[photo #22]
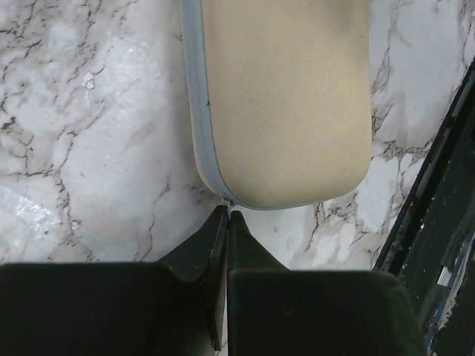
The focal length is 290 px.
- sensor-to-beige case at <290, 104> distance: 10.8 cm
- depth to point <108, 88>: 13.8 cm
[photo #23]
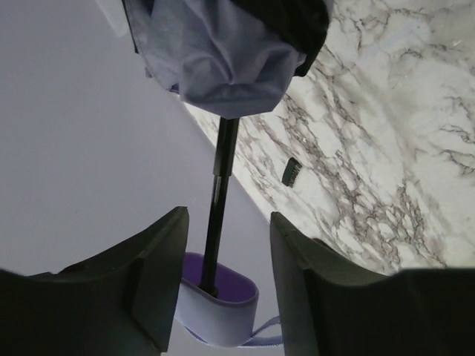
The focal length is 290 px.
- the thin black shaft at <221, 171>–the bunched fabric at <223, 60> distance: 5.4 cm
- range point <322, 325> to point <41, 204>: 65.4 cm
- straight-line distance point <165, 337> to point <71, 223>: 57.4 cm
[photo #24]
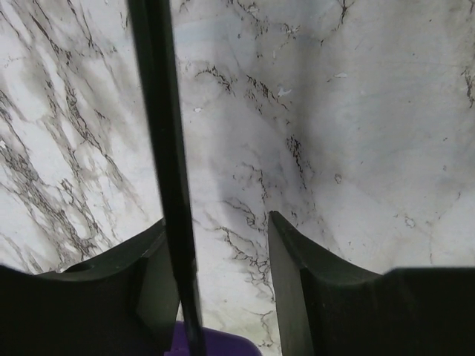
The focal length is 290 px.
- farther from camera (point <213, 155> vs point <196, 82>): point <213, 155>
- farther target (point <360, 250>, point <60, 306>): point <360, 250>
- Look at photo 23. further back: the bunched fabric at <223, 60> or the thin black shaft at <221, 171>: the thin black shaft
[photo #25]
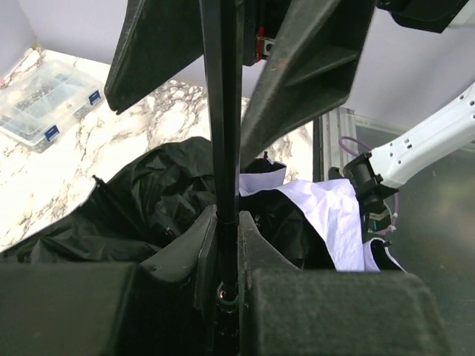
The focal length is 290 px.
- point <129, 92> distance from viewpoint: 14.7 cm
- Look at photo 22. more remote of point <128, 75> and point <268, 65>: point <128, 75>
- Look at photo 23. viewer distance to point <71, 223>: 58.5 cm
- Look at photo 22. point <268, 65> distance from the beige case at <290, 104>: 1.6 cm
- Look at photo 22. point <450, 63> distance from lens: 24.3 cm
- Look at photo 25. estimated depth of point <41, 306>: 3.1 cm
